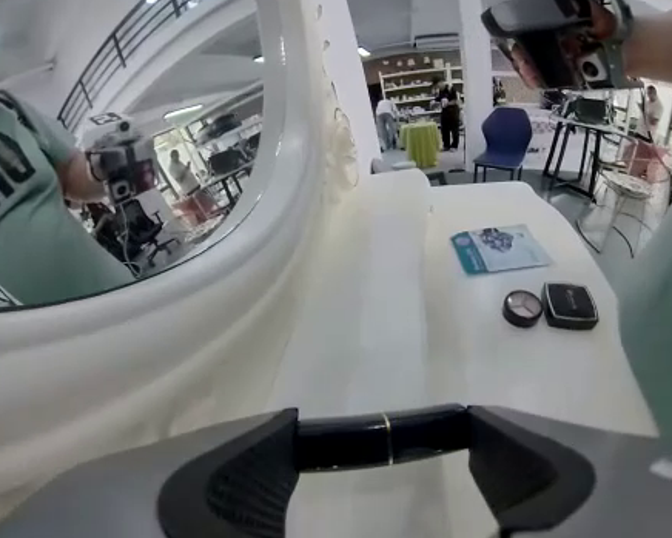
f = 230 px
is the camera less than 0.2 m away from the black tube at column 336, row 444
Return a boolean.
True

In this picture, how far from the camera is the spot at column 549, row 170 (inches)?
77.7 in

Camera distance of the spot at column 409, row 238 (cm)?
27.4 cm

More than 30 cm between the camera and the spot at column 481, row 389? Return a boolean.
False

